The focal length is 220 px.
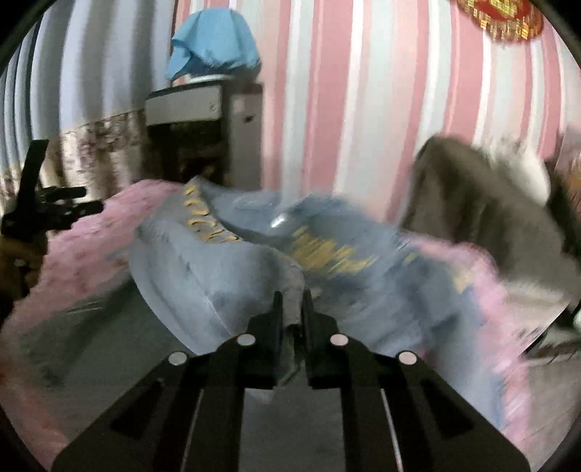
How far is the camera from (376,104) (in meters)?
0.67

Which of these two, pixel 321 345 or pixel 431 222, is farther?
pixel 431 222

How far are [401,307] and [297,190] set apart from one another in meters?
0.80

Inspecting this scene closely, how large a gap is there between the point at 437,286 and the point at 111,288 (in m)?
0.44

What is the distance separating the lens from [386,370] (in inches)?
2.49

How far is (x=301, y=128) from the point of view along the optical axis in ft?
2.68

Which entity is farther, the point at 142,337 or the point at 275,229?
the point at 275,229

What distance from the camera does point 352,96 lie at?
681mm

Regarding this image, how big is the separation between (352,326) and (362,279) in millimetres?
81

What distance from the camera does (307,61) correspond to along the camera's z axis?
64.5 cm

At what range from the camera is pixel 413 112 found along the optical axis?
24.95 inches

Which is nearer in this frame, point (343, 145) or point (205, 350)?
point (205, 350)

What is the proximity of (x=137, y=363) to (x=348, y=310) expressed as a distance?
0.849ft

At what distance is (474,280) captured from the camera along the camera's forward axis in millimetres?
307

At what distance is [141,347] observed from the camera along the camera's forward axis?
0.625 ft

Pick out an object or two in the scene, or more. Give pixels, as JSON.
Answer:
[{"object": "denim jacket", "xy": [203, 276]}]

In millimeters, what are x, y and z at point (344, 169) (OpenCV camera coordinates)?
(215, -282, 858)

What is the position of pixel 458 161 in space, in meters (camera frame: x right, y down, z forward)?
(0.432, -0.198, 0.429)
